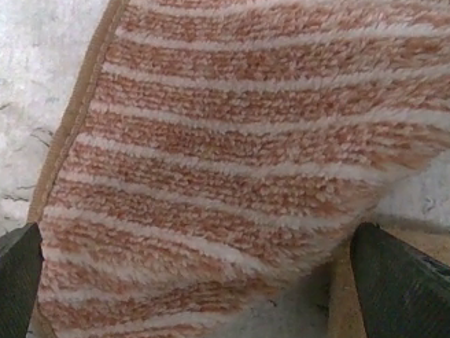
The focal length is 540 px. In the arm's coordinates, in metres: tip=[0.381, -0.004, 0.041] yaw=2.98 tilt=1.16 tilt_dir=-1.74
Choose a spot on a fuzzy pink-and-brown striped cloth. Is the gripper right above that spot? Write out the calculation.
Fuzzy pink-and-brown striped cloth: pixel (316, 24)
Spot straight below the gripper: (186, 249)
Error right in the image ~ 0.039 m
Error up in the image ~ 0.062 m
Image right, in the arm's axes = (cos(yaw), sin(yaw)) = (cos(2.98), sin(2.98)) = (-0.987, 0.161)
Image up, in the arm's axes = (-sin(yaw), cos(yaw)) = (-0.161, -0.987)
Move = error right * image right + error up * image up = 0.039 * (-0.987, 0.161) + 0.062 * (-0.161, -0.987) = (-0.048, -0.055) m
New position = tip + move = (0.381, -0.004) + (-0.048, -0.055) = (0.333, -0.059) m
Distance to move = sqrt((-0.048)**2 + (-0.055)**2) = 0.073 m
Lined up (within 0.02 m)? 0.073 >= 0.02, so no
